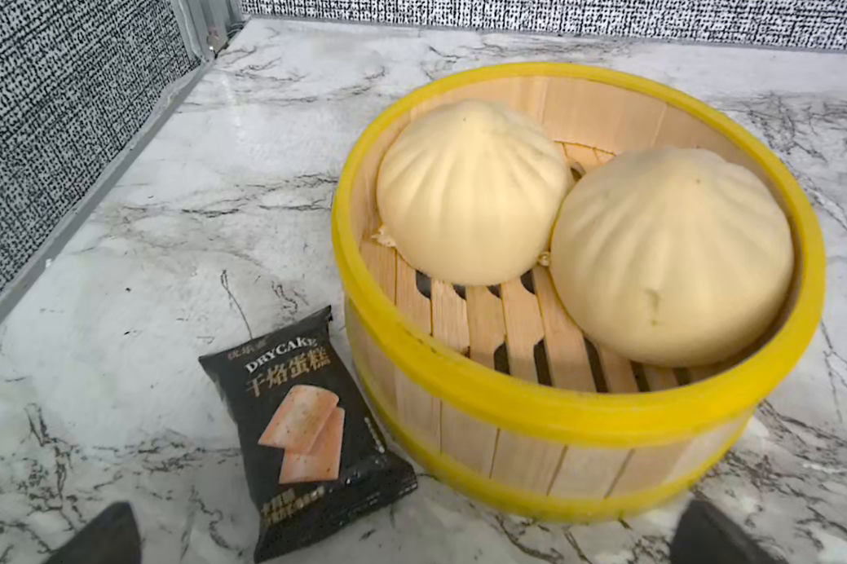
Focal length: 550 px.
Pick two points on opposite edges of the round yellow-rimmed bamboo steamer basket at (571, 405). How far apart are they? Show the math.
True size ~ 17.2 cm
Opposite edges: (415, 459), (696, 99)
Size in the image = sqrt((696 - 415)**2 + (459 - 99)**2) = 457 px
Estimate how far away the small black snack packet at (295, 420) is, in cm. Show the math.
True size ~ 6.9 cm
Opposite edges: (262, 335), (338, 528)
Size in the image = sqrt((338 - 262)**2 + (528 - 335)**2) = 207 px
Depth = focal length * true size / size in the image = 550 * 6.9 / 207 = 18.3 cm
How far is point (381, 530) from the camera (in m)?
0.181
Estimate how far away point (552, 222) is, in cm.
20.6
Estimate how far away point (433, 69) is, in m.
0.377
